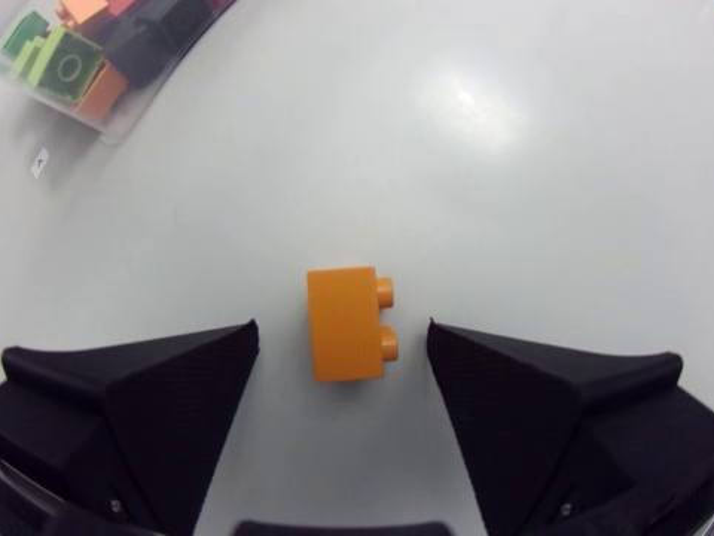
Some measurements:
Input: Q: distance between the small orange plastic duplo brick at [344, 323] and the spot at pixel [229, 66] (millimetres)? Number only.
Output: 132
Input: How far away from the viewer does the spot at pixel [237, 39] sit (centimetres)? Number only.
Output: 13
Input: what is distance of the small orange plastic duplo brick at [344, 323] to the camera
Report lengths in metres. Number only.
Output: 0.09
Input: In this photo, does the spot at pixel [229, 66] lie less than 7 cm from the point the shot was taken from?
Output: No
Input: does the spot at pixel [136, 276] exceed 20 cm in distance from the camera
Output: No
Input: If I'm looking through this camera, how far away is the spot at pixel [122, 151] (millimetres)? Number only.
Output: 131
